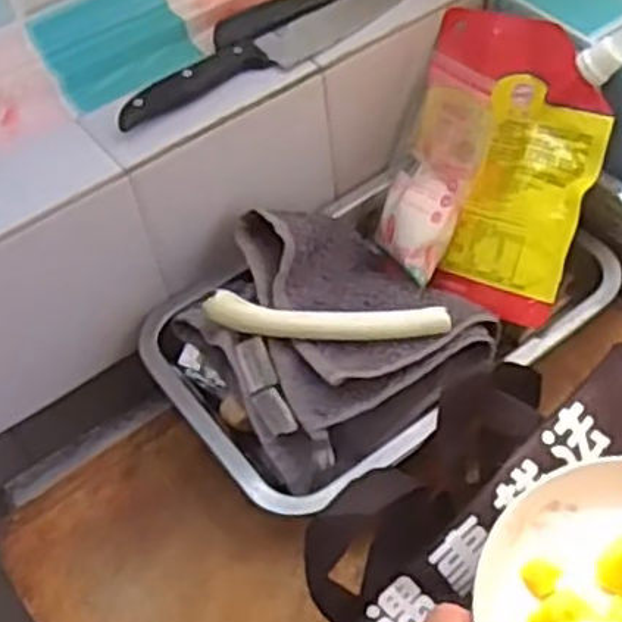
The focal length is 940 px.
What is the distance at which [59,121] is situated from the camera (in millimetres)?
607

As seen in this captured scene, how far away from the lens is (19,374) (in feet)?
2.040

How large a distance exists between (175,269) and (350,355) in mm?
148

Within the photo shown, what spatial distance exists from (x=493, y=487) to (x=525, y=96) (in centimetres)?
26.8

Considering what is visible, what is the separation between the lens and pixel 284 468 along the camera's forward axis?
0.583 meters

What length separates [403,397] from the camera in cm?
58.1

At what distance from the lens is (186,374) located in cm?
64.8

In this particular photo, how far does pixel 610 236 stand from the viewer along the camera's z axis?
2.135 ft

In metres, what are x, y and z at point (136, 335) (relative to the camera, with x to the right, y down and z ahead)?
(-0.118, 0.017, 0.651)

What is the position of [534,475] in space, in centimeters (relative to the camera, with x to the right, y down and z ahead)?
(13.3, 9.7, 55.1)

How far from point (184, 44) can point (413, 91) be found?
0.166m

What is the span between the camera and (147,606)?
22.54 inches

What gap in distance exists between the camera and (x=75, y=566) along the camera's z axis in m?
0.595

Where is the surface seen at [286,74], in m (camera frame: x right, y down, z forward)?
(-0.015, -0.156, 0.620)

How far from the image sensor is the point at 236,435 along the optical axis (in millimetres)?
605

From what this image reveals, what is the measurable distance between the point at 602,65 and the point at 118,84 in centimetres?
31.7
